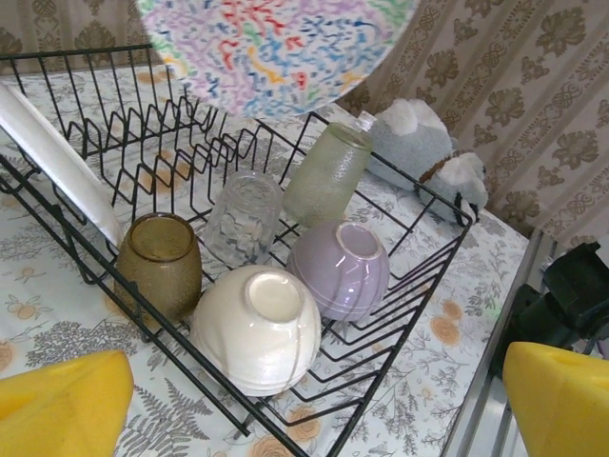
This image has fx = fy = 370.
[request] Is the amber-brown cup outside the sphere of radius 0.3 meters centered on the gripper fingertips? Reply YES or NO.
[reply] NO
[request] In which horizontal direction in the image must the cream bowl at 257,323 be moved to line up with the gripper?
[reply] right
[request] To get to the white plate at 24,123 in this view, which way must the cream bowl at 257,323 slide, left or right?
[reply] left
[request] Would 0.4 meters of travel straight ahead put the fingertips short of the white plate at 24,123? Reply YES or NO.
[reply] NO
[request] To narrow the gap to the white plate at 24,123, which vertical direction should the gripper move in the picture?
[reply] up
